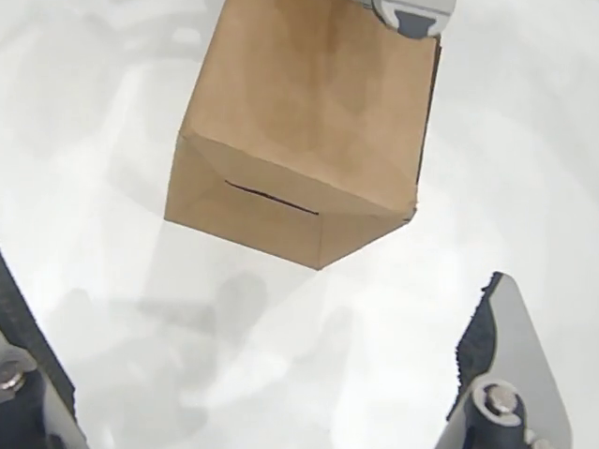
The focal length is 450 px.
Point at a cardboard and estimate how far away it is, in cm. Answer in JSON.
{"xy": [303, 129], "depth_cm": 14.1}
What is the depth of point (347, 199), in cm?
14.4
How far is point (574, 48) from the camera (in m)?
0.33
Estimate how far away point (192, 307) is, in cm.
19.8
